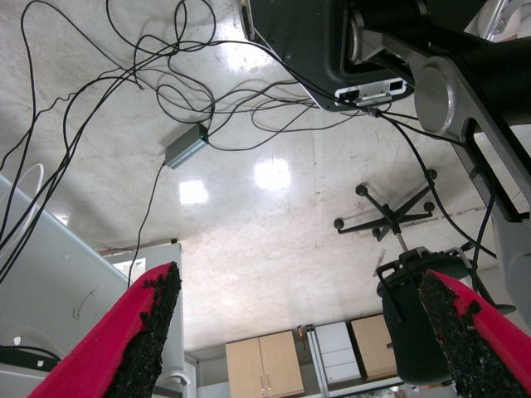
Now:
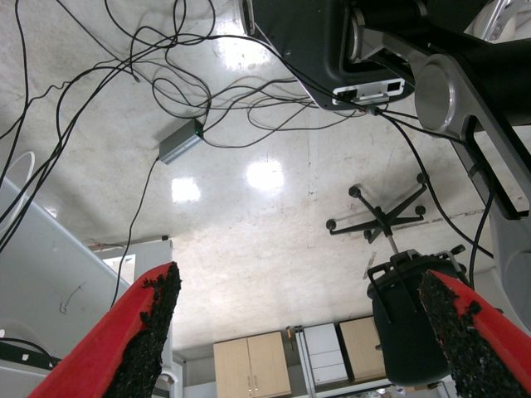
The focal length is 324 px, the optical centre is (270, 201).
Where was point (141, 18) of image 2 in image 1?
[143, 27]
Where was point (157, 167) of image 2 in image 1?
[163, 172]
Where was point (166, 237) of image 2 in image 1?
[175, 240]
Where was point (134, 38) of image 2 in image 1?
[137, 47]
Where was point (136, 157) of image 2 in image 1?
[143, 162]
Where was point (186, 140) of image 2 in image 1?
[191, 145]
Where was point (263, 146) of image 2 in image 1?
[268, 147]
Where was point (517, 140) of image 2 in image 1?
[515, 141]
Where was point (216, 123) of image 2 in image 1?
[220, 127]
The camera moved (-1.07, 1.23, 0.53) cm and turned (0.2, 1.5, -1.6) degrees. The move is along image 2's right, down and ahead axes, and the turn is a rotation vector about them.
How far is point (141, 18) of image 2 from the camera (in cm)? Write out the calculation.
Same point in image 1: (143, 27)
Lens distortion: small
With the camera's turn undone = (143, 27) rotated by (-0.2, -1.5, 1.6) degrees = (138, 23)
Parallax in y = 23 - 18 = 5 px, too small to triangulate
Depth by eye ≈ 97.6 cm
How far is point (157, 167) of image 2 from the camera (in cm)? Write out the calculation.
Same point in image 1: (163, 172)
Lens distortion: small
With the camera's turn undone = (163, 172) rotated by (-0.2, -1.5, 1.6) degrees = (154, 170)
Parallax in x = 154 - 157 = -3 px, too small to triangulate
Depth by eye ≈ 150.4 cm
